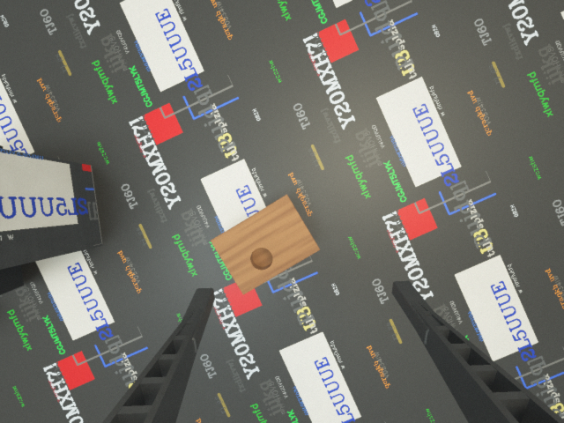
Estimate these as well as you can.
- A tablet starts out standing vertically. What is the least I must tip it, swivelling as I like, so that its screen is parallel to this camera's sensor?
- 88 deg.
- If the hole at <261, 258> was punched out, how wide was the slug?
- 17 millimetres.
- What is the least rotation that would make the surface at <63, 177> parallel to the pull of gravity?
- 0 deg.
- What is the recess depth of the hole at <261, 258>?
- 11 millimetres.
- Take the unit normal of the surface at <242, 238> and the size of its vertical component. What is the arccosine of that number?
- 0 deg.
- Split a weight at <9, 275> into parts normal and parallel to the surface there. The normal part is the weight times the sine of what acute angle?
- 19 deg.
